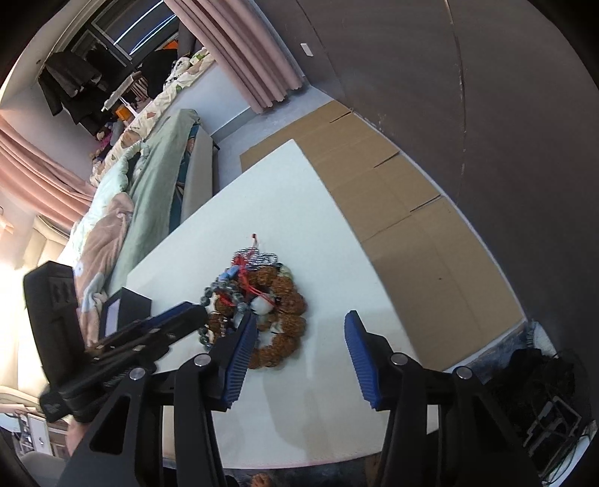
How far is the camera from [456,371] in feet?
0.214

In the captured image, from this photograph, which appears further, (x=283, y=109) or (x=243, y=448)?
(x=283, y=109)

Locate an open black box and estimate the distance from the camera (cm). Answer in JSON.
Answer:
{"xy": [119, 311], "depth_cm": 25.4}

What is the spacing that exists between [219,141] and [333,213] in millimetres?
1781

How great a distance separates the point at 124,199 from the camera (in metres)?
0.612

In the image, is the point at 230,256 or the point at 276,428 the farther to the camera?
the point at 230,256

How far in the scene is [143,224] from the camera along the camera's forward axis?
0.550 meters

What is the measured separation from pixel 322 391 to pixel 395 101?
77.5 centimetres

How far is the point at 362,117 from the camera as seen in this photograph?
3.053 feet

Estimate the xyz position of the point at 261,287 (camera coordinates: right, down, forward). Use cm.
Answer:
(-3.3, 2.7, 19.8)

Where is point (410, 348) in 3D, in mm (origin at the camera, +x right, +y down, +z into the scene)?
(76, 63, 135)

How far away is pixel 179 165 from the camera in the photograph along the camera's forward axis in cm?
88.3

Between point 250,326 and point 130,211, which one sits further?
point 130,211

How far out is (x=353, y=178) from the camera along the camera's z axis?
819mm

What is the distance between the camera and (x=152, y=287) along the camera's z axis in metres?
0.335

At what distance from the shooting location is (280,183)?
0.276 m

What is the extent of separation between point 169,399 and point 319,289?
0.478ft

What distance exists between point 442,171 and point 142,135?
1.939 meters
